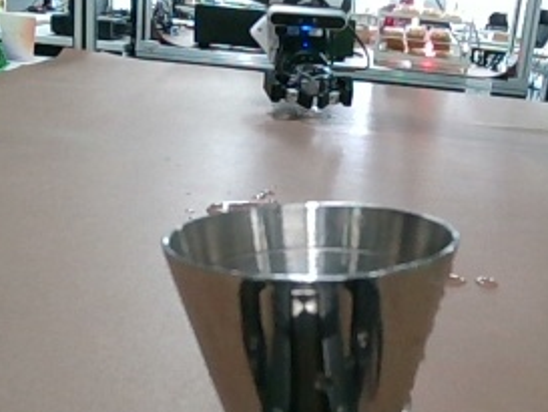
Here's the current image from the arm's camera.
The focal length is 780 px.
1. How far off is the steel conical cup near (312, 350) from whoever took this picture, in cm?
10.4 centimetres
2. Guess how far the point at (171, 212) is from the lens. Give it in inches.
23.1 inches
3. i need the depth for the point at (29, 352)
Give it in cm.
34.7 centimetres
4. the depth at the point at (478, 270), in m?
0.504 metres
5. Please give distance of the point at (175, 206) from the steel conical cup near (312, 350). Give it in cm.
50.8 centimetres
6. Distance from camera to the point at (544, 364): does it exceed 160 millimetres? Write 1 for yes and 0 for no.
1
